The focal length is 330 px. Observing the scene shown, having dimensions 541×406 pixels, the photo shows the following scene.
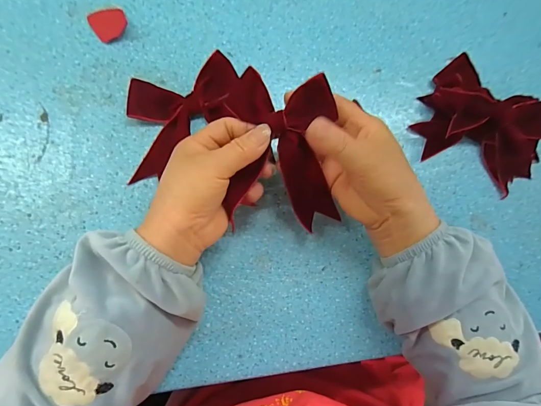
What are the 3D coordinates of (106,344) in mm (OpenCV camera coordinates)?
(-112, 98, 223)

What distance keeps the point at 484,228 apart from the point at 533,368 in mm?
147

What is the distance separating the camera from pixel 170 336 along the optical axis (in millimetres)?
252

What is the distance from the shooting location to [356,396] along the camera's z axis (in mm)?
417

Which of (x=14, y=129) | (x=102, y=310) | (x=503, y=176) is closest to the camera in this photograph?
(x=102, y=310)

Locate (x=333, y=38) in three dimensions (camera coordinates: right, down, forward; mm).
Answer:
(69, -175, 382)

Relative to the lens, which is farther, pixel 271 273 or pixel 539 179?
pixel 539 179

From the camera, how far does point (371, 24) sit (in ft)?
1.283

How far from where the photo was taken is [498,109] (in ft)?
1.127

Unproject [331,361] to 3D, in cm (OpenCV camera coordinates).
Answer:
(5.9, 15.5, 30.6)

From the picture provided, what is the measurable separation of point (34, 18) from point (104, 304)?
0.299 m

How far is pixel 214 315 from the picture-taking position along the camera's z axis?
30.8cm

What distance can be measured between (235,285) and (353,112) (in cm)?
18.8

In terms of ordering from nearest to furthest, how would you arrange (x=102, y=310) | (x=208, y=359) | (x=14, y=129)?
(x=102, y=310) → (x=208, y=359) → (x=14, y=129)

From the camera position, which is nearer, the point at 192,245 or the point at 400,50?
the point at 192,245

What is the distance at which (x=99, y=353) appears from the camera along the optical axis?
221 millimetres

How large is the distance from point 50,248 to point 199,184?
0.559 ft

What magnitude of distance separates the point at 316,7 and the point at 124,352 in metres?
0.387

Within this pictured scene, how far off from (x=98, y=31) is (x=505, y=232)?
1.532 ft

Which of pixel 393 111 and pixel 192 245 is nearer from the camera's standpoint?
pixel 192 245

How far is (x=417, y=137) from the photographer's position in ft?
1.205

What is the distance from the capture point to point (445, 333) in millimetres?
260

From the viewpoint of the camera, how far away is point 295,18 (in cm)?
38.3
